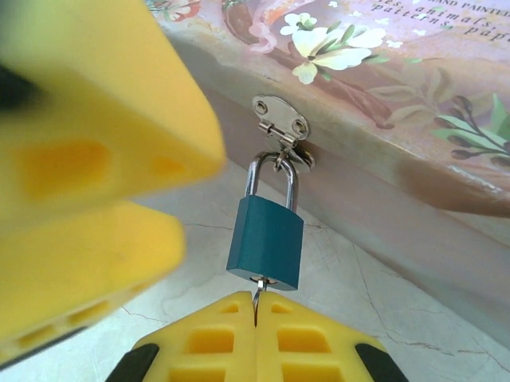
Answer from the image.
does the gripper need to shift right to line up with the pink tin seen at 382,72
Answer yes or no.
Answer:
yes
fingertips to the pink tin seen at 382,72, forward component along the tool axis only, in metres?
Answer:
0.029 m
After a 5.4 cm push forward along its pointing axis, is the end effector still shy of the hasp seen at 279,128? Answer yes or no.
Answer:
no
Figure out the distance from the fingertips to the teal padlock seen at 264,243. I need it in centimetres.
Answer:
2.1 cm
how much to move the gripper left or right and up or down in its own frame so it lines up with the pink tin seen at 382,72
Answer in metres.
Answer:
0.037 m to the right, 0.064 m up
